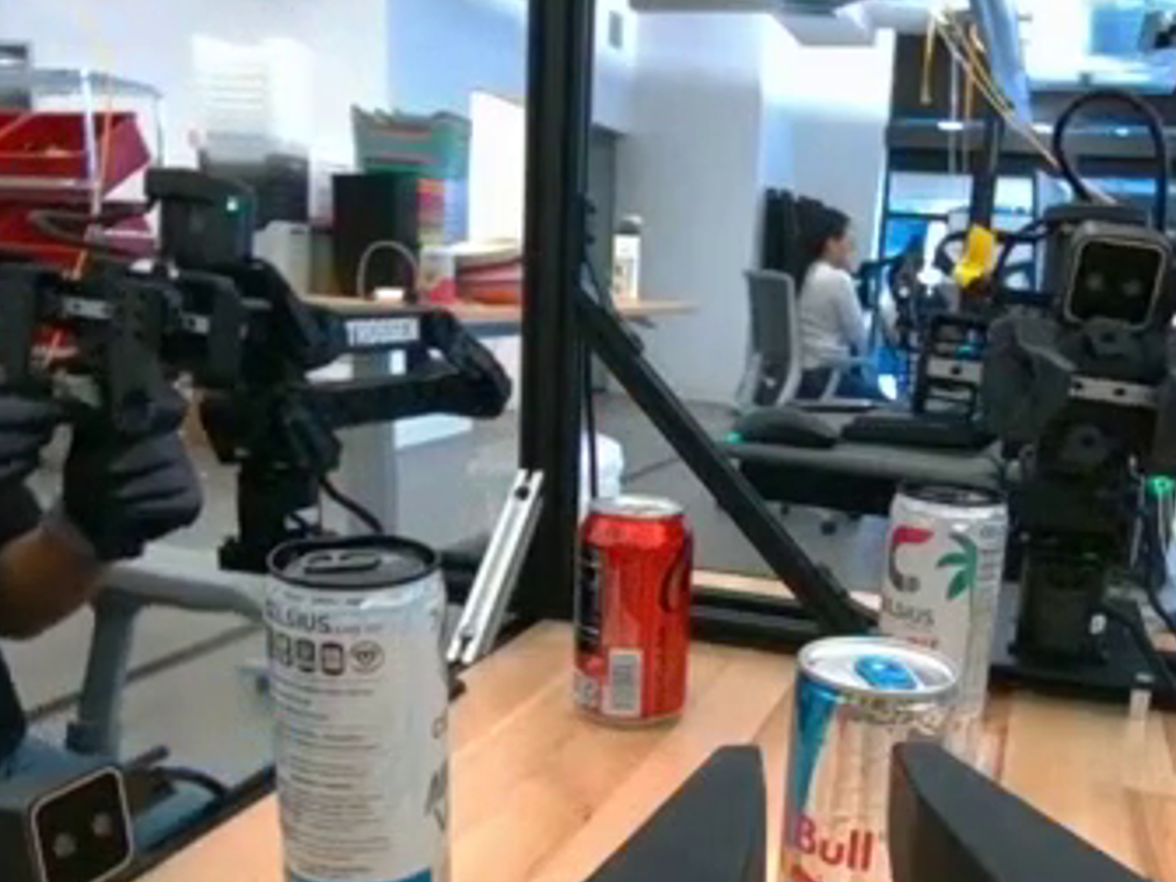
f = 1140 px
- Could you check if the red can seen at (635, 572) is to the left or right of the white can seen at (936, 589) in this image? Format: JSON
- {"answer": "left"}
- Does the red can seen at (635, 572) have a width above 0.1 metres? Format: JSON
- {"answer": false}
